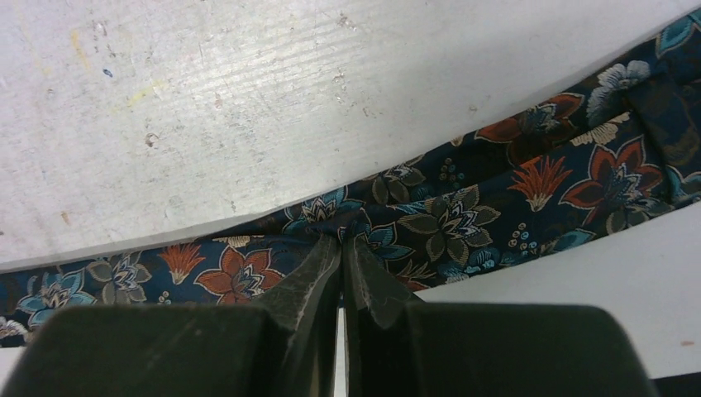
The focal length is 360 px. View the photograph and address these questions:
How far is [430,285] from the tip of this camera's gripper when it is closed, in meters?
0.043

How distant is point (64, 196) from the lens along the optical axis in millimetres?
168

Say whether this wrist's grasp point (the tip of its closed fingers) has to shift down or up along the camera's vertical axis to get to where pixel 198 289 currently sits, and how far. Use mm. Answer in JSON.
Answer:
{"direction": "down", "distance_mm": 23}

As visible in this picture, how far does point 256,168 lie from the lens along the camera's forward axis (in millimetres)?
156

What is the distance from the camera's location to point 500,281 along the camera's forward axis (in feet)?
0.536

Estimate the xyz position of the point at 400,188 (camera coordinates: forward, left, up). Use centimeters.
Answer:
(14.7, -2.2, 0.4)

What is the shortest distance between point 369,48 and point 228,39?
0.182 ft

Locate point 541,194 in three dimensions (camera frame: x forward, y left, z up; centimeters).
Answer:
(13.5, -7.3, 0.1)

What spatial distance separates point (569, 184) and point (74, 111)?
0.674 feet

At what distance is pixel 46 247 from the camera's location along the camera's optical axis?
0.178 metres

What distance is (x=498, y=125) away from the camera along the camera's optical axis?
13.7 centimetres

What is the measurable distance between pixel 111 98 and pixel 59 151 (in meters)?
0.038

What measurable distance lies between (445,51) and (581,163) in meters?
0.065

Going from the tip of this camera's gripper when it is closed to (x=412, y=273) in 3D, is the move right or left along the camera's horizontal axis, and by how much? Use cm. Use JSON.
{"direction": "right", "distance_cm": 3.0}

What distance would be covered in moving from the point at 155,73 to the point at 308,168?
0.074 m

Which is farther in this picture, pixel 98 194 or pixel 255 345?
pixel 98 194

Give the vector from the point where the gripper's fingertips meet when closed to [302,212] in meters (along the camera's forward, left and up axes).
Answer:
(0.007, 0.017, 0.012)

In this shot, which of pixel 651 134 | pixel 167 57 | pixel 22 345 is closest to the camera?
pixel 22 345

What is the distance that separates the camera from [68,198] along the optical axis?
0.552 ft

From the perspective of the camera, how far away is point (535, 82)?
0.136 meters

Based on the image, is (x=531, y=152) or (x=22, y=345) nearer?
(x=22, y=345)

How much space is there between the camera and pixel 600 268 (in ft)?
0.517

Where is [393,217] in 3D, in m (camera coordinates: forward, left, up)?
(0.145, -0.019, -0.008)

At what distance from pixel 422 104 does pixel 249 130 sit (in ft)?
0.237

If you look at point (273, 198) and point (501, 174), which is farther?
point (273, 198)

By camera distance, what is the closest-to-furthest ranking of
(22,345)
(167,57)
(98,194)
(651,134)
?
(22,345) → (651,134) → (167,57) → (98,194)

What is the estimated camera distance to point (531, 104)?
0.456 feet
